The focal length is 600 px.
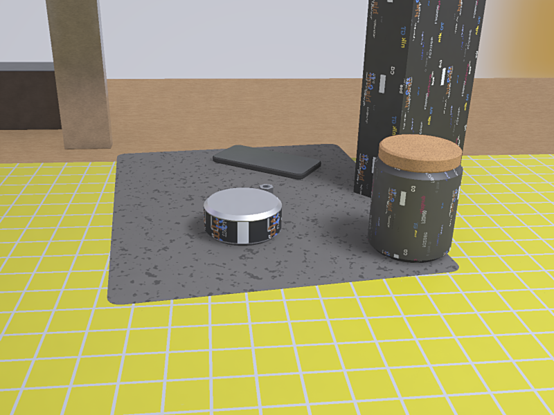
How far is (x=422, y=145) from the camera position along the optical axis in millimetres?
591

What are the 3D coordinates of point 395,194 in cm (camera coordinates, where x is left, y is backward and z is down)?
(-11.4, -57.5, -1.3)

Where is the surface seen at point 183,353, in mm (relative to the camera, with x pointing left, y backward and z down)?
(73, -462, 113)

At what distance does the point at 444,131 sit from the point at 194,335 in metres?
0.468

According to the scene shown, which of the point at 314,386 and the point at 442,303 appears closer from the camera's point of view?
the point at 314,386

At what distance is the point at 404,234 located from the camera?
0.585 meters

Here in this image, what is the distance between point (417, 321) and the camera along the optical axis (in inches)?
19.98

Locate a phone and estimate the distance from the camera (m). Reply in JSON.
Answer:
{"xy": [267, 161], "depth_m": 0.848}

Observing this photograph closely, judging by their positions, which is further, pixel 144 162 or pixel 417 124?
pixel 144 162

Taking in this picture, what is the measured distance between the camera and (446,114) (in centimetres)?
77.8

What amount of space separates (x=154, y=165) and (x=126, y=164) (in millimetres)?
39

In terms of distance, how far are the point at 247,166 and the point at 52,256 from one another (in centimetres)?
32.0

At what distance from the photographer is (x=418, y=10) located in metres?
0.652

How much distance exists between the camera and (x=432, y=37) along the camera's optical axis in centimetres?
69.3

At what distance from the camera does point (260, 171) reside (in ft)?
2.725

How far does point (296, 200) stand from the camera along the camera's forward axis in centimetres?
74.1

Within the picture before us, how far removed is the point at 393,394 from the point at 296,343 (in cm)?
8.9

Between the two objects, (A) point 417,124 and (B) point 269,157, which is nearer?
(A) point 417,124

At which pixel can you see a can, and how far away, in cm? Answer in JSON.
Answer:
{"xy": [242, 216], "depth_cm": 61.3}

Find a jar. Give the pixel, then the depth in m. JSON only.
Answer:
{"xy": [415, 197], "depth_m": 0.567}
